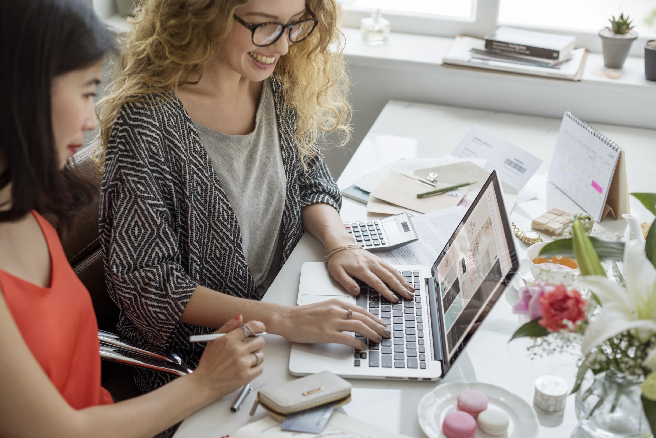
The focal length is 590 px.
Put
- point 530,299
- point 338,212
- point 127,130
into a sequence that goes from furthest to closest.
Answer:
point 338,212 > point 127,130 > point 530,299

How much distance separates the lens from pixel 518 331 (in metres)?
0.73

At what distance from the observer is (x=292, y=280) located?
1180 millimetres

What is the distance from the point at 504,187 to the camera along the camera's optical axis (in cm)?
153

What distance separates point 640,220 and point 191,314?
104 cm

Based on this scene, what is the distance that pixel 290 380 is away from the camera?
91 centimetres

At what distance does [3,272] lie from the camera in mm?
776

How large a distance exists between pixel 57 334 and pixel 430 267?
711mm

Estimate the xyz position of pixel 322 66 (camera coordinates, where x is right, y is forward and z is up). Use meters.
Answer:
(-0.01, 1.45, 0.38)

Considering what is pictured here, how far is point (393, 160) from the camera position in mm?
1689

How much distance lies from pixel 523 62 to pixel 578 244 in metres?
1.37

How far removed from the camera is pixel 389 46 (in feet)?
7.08

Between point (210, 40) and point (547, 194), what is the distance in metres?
0.93

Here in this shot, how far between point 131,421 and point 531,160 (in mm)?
1133

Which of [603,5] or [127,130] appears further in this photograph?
[603,5]

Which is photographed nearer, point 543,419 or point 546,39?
point 543,419

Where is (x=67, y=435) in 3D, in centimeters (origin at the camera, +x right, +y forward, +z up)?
(-34, 76, -28)

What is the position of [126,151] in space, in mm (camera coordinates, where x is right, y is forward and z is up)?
(-369, 1069, 123)

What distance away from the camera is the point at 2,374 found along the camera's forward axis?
71cm

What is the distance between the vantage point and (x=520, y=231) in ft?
4.40

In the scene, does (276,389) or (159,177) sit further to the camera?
(159,177)

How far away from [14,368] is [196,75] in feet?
2.29

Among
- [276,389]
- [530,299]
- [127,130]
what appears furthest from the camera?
[127,130]
